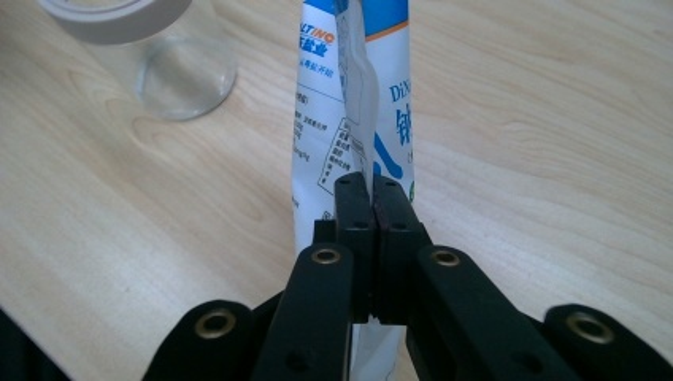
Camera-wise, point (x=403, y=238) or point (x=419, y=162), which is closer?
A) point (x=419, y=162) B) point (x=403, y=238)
B

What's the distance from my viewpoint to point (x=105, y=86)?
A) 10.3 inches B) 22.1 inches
A

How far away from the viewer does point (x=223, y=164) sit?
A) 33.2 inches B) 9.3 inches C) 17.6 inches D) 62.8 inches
B

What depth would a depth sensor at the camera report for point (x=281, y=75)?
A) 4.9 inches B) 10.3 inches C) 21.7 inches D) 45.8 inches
B

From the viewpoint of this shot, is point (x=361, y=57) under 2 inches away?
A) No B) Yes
A

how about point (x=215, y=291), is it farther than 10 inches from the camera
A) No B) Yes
A

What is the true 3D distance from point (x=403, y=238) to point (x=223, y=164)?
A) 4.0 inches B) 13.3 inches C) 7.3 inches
C

